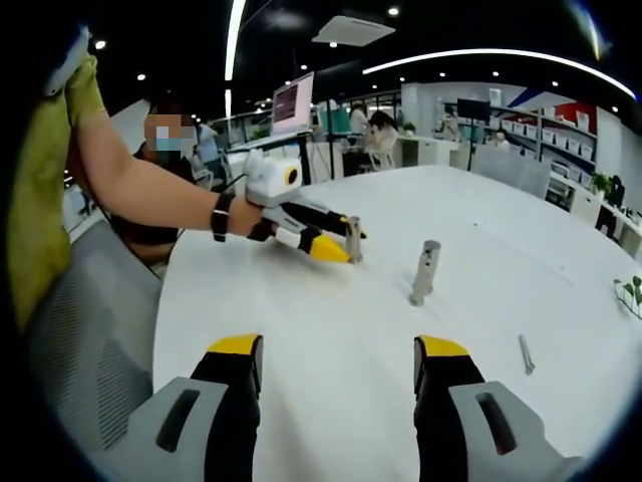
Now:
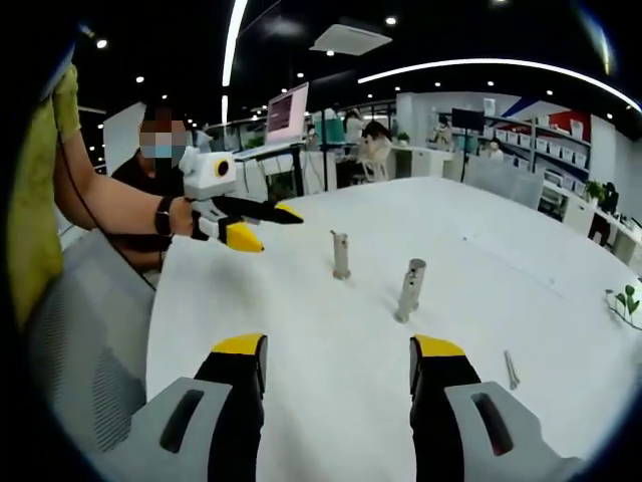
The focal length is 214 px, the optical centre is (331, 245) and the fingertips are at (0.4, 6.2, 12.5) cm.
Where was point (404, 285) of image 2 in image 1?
[419, 266]
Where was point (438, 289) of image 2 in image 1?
[452, 274]
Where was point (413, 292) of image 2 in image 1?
[428, 275]
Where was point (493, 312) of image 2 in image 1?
[505, 297]
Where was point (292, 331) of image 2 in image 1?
[298, 320]
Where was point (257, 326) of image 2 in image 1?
[266, 315]
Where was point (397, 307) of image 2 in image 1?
[412, 290]
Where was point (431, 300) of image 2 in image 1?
[446, 285]
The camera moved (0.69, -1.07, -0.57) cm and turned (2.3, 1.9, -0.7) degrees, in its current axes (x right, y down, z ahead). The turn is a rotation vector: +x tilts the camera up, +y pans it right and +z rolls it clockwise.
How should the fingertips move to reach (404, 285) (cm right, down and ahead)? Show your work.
In image 1: (419, 266)
Lens distortion: small
Corrected for the turn = (419, 266) rotated by (-2.3, -1.9, 0.7) degrees = (411, 275)
Shift in y = 275 − 285 = -10 px
Pixels from centre = 275 − 245 = 30 px
Depth = (focal length × move down − pixels from centre × move ahead) ÷ shift = (214 × (-1.07) − 30 × (-0.57)) ÷ (-10) = (-228.98 − (-17.1)) ÷ (-10) = -211.88 ÷ (-10) = 21.2 cm
Right of the camera ≈ 7.6 cm
Down from the camera ≈ 4.2 cm
Offset = (right, down, depth) − fingertips = (7.6, 4.2, 21.2) − (0.4, 6.2, 12.5) = (7.2, -2.0, 8.7) cm
Between the fingers? no
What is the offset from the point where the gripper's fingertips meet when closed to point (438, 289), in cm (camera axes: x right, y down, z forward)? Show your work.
In image 1: (452, 274)
Lens distortion: too large to triangulate
Depth by eye ≈ 26.6 cm
Right of the camera ≈ 14.9 cm
Down from the camera ≈ 6.2 cm
Offset = (right, down, depth) − fingertips = (14.9, 6.2, 26.6) − (0.4, 6.2, 12.5) = (14.5, 0.0, 14.1) cm
Between the fingers? no
